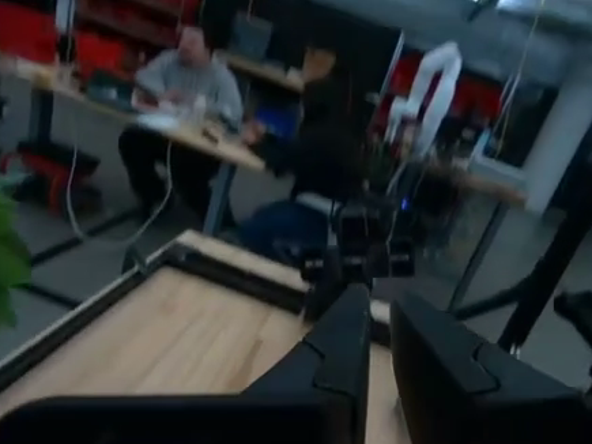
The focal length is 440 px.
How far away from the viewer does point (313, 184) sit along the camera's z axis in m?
2.19

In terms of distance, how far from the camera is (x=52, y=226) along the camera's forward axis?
2665 millimetres

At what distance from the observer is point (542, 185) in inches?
192.23

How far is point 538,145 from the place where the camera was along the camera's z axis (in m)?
4.79

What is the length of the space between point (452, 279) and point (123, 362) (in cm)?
293.7

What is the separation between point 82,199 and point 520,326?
278.7 centimetres

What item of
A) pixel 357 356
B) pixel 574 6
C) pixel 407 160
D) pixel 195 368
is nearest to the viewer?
pixel 357 356

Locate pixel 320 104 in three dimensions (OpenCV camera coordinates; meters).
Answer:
(0.125, -0.574, 2.164)

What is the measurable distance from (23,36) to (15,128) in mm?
1118

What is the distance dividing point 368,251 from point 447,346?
25.58 inches

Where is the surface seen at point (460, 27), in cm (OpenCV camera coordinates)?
(180.6, -212.5, 469.9)

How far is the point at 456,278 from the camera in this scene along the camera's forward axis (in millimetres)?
3223

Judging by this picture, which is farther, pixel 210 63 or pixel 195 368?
pixel 210 63

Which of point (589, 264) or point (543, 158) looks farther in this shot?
point (543, 158)

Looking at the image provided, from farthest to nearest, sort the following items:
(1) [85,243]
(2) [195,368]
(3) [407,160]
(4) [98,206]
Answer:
(4) [98,206] → (1) [85,243] → (3) [407,160] → (2) [195,368]

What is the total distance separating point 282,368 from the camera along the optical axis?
2.60 inches

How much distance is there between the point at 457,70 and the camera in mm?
2267

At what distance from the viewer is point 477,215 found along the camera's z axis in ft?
10.28

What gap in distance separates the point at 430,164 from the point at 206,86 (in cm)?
144.6

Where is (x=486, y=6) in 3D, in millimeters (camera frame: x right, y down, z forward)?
(2047, -2319, 4578)

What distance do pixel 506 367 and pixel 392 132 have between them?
257.7cm

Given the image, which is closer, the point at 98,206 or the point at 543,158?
the point at 98,206

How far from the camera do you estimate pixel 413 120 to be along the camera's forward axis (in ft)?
8.01
